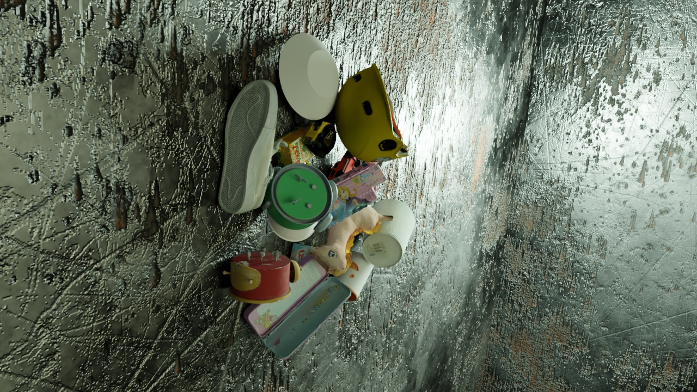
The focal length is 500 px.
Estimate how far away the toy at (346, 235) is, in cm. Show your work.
Endpoints: (375, 209), (321, 266)
Actual size ≈ 18.1 cm
Size in the image = √((375 - 321)² + (266 - 209)²) = 79 px
Depth = focal length × actual size / size in the image = 500 × 18.1 / 79 = 114.6 cm
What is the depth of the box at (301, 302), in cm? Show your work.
Endpoints: (266, 346), (335, 278)
Actual size ≈ 20.9 cm
Size in the image = √((335 - 266)² + (346 - 278)²) = 97 px
Depth = focal length × actual size / size in the image = 500 × 20.9 / 97 = 107.7 cm
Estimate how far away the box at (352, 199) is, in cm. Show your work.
Endpoints: (377, 164), (327, 228)
Actual size ≈ 18.4 cm
Size in the image = √((377 - 327)² + (228 - 164)²) = 81 px
Depth = focal length × actual size / size in the image = 500 × 18.4 / 81 = 113.6 cm
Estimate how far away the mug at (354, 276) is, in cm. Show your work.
Endpoints: (369, 261), (348, 300)
Actual size ≈ 11.4 cm
Size in the image = √((369 - 348)² + (300 - 261)²) = 44 px
Depth = focal length × actual size / size in the image = 500 × 11.4 / 44 = 129.5 cm
